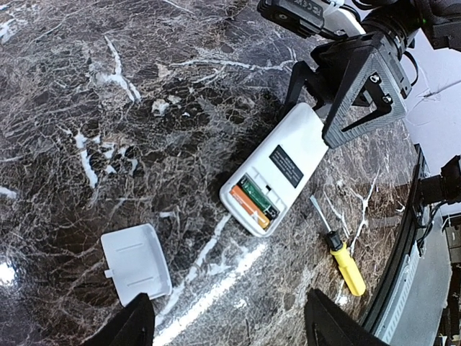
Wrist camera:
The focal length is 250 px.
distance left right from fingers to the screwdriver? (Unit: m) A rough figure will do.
Right by 0.12 metres.
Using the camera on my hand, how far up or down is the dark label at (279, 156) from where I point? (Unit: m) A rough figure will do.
Up by 0.02 metres.
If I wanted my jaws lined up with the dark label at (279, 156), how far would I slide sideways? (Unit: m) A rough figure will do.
Right by 0.04 metres.
